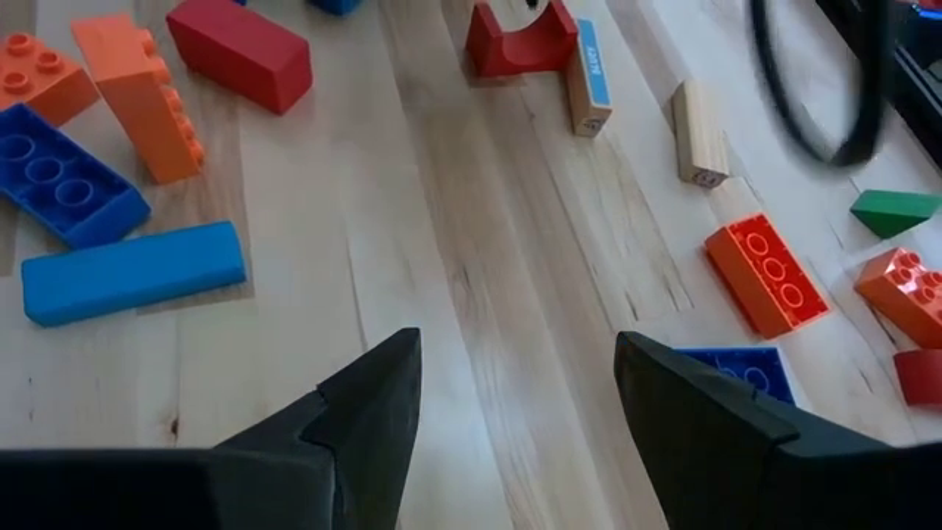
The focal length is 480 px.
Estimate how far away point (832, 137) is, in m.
0.35
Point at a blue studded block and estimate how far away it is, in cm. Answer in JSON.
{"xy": [61, 184], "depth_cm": 19.0}
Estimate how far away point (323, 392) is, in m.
0.07
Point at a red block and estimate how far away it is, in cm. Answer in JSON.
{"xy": [535, 49], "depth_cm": 30.2}
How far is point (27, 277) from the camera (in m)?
0.18
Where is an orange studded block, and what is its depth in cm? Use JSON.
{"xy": [119, 49], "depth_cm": 17.4}
